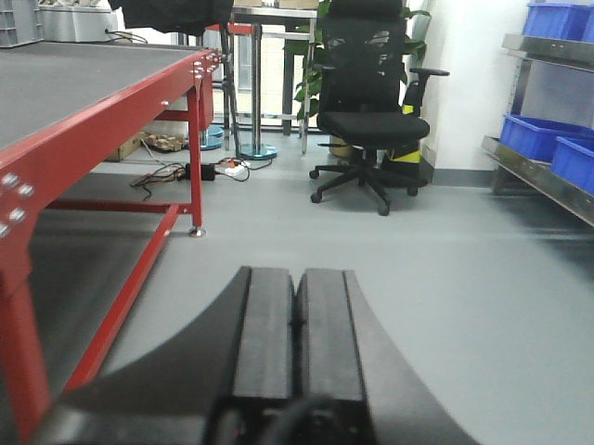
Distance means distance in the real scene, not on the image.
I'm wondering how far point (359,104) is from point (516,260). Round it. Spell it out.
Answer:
one hundred twenty centimetres
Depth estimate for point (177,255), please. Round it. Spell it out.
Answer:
one hundred ninety-two centimetres
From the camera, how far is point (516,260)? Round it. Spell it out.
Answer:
one hundred ninety-nine centimetres
